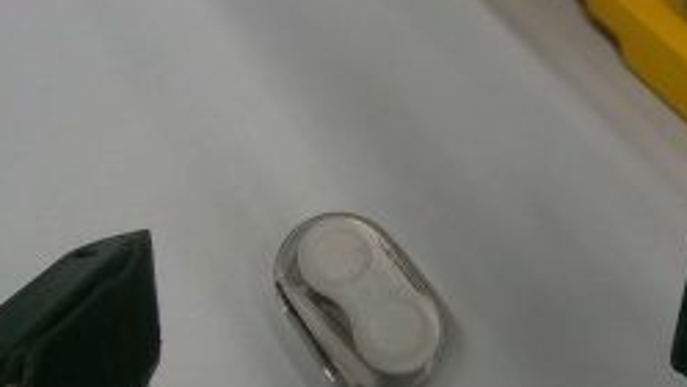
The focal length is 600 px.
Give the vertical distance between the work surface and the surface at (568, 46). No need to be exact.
0.00 m
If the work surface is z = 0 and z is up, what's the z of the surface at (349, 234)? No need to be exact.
0.02 m
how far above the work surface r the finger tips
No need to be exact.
0.09 m
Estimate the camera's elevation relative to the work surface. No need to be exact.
0.20 m
